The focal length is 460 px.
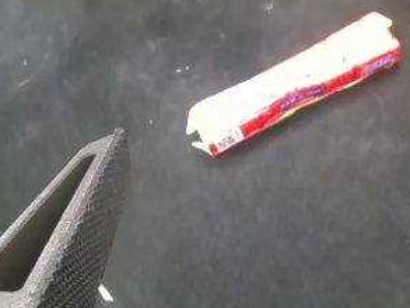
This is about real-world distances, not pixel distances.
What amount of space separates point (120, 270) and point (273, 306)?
3.67 inches

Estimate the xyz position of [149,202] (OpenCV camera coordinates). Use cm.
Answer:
(-3.3, 3.0, 28.4)

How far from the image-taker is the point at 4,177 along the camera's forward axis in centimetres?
32.4

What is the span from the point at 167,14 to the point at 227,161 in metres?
0.127

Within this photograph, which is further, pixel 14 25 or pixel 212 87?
pixel 14 25

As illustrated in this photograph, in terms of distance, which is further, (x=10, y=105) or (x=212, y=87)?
(x=10, y=105)

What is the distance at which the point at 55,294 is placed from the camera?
3.53 inches

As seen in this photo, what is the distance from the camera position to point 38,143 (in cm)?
32.6

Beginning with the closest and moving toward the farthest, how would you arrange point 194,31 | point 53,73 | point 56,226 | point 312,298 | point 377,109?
point 56,226
point 312,298
point 377,109
point 194,31
point 53,73

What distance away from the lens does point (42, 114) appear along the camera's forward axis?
335mm

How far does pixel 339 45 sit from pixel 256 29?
0.209ft

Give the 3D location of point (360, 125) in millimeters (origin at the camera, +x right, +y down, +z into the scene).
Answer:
(92, -17, 260)

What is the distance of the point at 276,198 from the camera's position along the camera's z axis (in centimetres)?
25.9

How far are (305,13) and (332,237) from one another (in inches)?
5.96

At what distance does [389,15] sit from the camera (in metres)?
0.281

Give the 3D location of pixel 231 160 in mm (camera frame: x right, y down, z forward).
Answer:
(17, 4, 277)

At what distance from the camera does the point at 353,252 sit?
234 mm

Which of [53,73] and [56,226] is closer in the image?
[56,226]

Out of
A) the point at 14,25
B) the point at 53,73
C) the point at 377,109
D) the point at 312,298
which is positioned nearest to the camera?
the point at 312,298

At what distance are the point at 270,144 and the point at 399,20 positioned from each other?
0.115m

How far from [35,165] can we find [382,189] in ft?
0.738

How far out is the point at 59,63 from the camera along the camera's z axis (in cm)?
34.9

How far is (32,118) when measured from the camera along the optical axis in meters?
0.336
